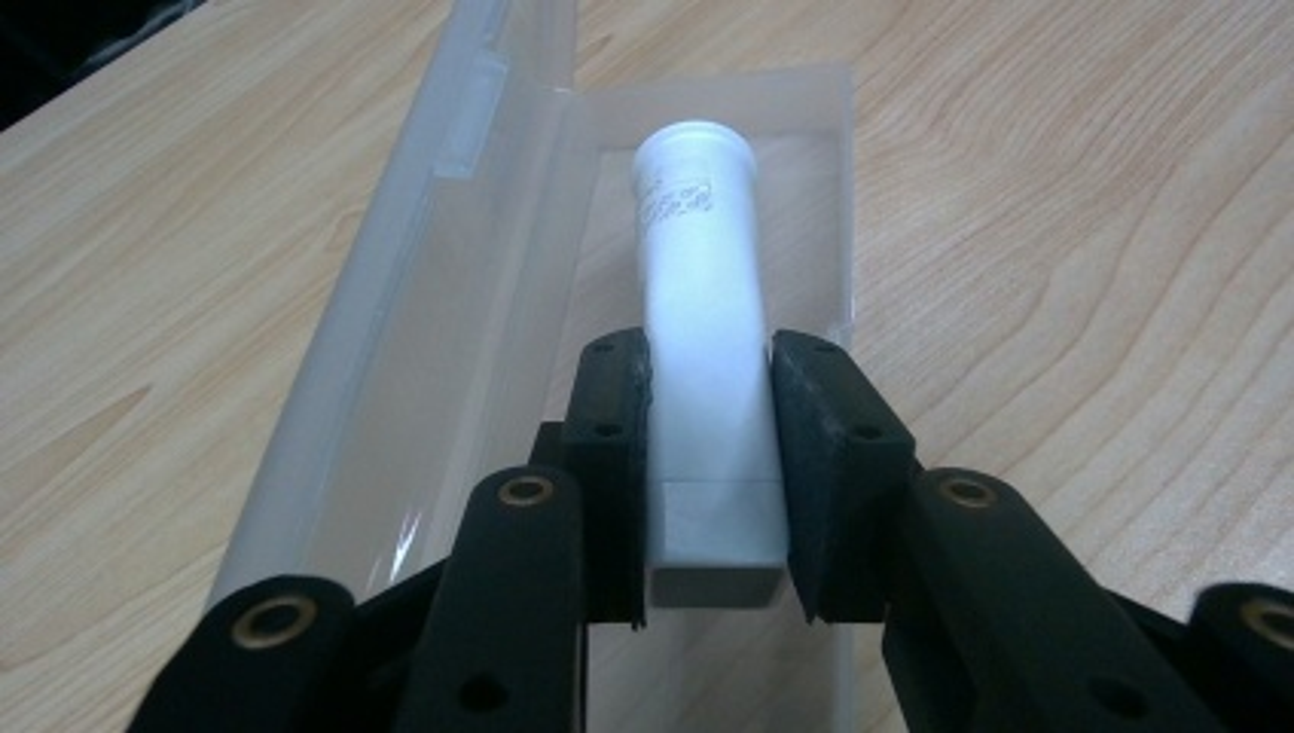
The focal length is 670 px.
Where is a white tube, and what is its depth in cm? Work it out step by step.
Position in the image: (703, 288)
Edges: (650, 365), (766, 362)
Apparent span = sqrt((766 - 650)^2 + (365 - 362)^2) = 116 px
Real span: about 1.8 cm
Depth = focal length * real span / apparent span = 670 * 1.8 / 116 = 10.4 cm
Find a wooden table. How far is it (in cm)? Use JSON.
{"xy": [1069, 230], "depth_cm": 14.5}
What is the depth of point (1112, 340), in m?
0.132
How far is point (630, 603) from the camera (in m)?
0.082
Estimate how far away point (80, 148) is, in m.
0.261
